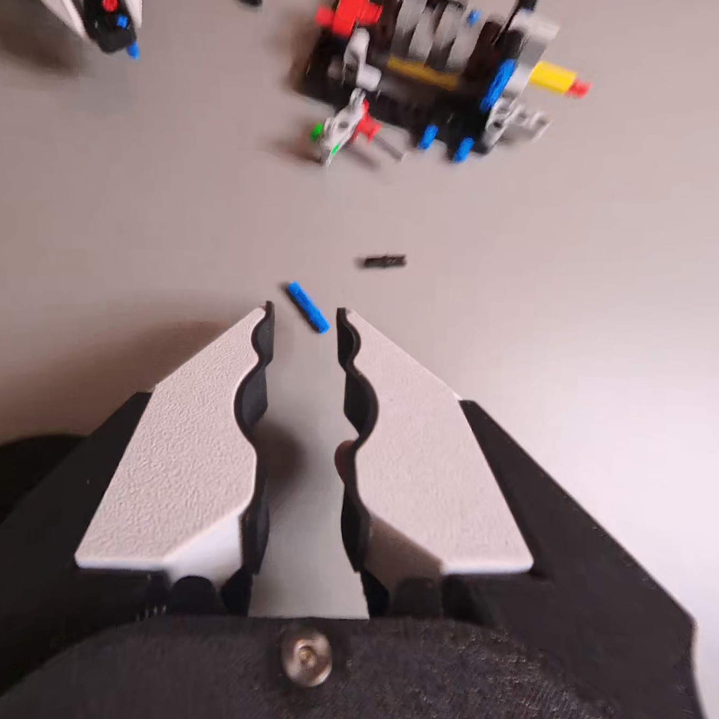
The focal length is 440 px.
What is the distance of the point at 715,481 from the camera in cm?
18.2

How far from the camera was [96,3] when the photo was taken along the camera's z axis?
14.7cm

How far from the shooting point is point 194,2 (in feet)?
0.644

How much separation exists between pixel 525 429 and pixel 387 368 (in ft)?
0.315

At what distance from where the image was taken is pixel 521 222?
193 mm

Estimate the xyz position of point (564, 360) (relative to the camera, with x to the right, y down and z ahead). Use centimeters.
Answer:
(8.0, 0.0, 18.5)

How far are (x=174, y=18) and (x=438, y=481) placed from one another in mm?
239

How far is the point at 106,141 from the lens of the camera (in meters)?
0.181

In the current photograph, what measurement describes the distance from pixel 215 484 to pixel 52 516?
0.026 metres

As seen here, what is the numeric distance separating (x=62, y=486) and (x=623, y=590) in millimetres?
87

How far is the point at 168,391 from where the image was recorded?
92mm

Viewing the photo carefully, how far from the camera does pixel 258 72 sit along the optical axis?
0.635 feet

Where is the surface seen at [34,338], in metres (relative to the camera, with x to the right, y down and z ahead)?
(-0.134, -0.008, 0.164)

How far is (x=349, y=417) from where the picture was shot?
114 millimetres

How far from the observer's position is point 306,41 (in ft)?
0.651

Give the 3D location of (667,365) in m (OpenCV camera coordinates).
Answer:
(0.119, 0.003, 0.188)

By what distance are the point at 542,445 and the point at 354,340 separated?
0.331ft
